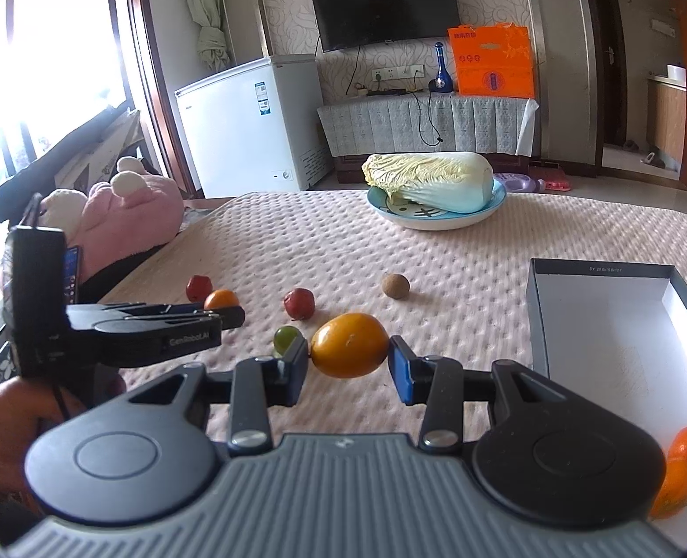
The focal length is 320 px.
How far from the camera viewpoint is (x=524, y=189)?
142.5cm

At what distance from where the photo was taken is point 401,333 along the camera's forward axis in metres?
0.278

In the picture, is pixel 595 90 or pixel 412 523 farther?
pixel 595 90

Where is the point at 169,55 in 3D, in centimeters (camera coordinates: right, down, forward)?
(-126.9, -159.7, 169.6)

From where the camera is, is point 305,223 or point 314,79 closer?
point 305,223

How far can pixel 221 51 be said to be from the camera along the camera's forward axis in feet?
6.440

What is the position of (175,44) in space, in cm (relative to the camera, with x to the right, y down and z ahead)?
(-124.6, -170.6, 169.8)

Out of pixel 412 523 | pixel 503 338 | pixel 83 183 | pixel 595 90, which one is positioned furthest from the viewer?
pixel 595 90

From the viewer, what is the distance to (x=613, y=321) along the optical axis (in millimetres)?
217

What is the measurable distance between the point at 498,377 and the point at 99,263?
21.33 inches

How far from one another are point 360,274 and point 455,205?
16.3 cm

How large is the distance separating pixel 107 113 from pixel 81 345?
1.347 m

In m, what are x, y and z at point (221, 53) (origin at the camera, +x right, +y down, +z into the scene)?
(-0.963, -1.746, 1.978)

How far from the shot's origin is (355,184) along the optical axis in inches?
76.62

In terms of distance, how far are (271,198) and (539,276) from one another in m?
0.509

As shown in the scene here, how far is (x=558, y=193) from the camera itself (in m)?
1.440

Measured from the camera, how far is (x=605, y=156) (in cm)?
183.3

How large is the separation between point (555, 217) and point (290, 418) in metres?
0.418

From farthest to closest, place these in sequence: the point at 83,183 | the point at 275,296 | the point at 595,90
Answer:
the point at 595,90 > the point at 83,183 > the point at 275,296

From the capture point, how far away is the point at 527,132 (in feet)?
4.326

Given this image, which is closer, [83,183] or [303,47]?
[83,183]

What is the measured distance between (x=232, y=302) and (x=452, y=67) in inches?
76.89

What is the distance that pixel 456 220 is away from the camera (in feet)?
1.223
